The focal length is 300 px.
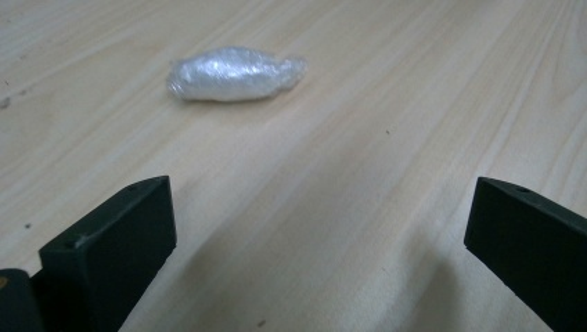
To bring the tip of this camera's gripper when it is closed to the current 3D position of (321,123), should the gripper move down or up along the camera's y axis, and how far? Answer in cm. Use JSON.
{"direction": "up", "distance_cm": 2.6}

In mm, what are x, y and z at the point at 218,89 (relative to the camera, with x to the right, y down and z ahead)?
(-32, -32, 126)

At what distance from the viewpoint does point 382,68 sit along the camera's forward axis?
14.7 cm

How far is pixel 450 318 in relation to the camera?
0.314 ft

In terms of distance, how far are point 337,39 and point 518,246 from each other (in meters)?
0.125

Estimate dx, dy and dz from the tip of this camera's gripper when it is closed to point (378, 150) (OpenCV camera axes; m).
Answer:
(0.026, -0.014, 0.011)

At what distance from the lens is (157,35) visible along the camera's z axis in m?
0.158

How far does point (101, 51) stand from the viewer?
0.153 m

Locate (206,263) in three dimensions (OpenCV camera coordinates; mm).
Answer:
(-30, 34, 104)

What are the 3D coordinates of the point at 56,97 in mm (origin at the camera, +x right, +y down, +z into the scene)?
(-111, -32, 139)

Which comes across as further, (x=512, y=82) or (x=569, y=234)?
(x=512, y=82)

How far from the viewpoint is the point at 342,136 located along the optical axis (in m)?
0.128

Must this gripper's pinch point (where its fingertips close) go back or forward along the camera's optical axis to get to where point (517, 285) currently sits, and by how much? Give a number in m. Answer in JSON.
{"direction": "back", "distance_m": 0.042}

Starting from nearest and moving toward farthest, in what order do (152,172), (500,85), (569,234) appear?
(569,234)
(152,172)
(500,85)

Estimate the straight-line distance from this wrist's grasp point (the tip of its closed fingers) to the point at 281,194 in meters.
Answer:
0.015

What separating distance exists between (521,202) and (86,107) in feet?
0.544

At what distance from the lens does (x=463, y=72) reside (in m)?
0.145

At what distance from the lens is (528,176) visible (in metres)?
0.119

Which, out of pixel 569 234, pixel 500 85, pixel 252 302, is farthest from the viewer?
pixel 500 85

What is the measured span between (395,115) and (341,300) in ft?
0.265

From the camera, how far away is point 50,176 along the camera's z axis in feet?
0.394

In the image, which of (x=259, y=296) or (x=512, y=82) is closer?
(x=259, y=296)

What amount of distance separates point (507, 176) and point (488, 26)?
3.58 inches

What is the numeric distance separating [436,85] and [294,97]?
0.068 m

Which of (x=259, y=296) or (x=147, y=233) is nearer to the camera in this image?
(x=147, y=233)

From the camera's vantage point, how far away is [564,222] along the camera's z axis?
6.1 cm

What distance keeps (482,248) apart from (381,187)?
0.042 m
